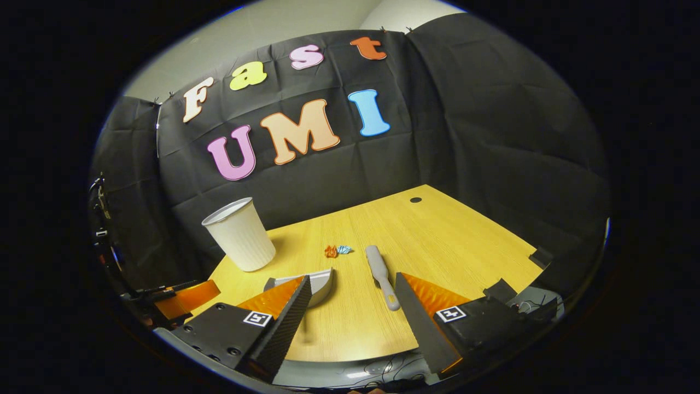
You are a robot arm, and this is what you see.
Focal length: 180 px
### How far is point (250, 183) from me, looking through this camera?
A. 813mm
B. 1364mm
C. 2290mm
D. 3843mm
A

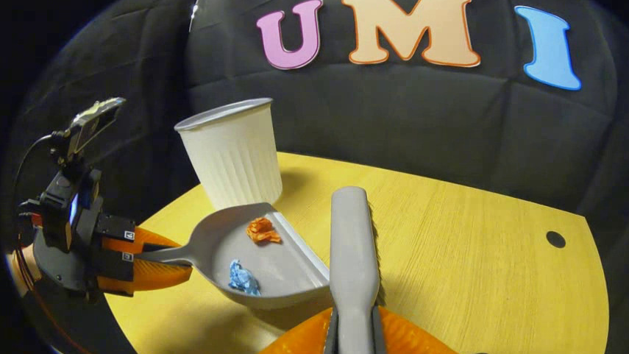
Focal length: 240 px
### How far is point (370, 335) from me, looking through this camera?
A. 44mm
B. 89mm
B

